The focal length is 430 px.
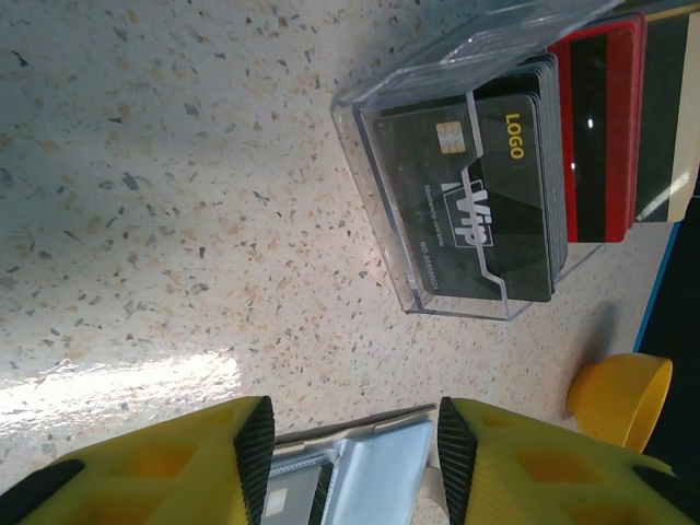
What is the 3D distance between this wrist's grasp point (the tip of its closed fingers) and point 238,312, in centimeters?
7.0

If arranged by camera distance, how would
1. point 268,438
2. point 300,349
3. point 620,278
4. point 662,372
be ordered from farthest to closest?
point 620,278, point 662,372, point 300,349, point 268,438

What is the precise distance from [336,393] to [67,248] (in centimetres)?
12.3

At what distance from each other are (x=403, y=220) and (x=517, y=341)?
17.1 cm

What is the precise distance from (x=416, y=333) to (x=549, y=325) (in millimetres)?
164

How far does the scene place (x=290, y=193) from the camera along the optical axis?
0.487 ft

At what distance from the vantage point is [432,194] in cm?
16.1

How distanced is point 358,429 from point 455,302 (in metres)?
0.078

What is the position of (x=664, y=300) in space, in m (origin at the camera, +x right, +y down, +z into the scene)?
(0.417, 0.051, 0.559)

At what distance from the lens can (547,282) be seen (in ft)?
0.536

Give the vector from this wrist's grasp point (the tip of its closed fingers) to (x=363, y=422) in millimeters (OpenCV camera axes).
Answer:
(6, 45, 116)

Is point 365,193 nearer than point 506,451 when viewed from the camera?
No

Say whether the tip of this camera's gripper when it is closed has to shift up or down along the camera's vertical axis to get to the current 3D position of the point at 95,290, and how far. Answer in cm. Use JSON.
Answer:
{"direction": "up", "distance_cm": 2.6}

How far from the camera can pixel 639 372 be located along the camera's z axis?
0.359 metres

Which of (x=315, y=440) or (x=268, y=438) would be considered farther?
(x=315, y=440)

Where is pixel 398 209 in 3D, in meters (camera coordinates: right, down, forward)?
(0.020, -0.022, 0.177)

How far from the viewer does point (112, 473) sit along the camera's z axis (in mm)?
60

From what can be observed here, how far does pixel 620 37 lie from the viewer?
0.449 feet

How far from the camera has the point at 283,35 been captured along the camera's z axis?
132 mm

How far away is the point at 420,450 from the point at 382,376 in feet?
0.207

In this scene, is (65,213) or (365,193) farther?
(365,193)

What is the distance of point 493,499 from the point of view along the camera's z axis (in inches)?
2.37

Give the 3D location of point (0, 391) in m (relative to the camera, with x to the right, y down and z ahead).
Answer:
(-0.090, 0.033, 0.108)

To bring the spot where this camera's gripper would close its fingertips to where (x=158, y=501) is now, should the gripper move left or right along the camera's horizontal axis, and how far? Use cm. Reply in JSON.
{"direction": "left", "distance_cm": 2.7}

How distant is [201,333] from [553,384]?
33.4 cm

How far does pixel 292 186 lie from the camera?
14.8 cm

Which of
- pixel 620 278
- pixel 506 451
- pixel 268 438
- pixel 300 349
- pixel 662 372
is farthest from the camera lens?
pixel 620 278
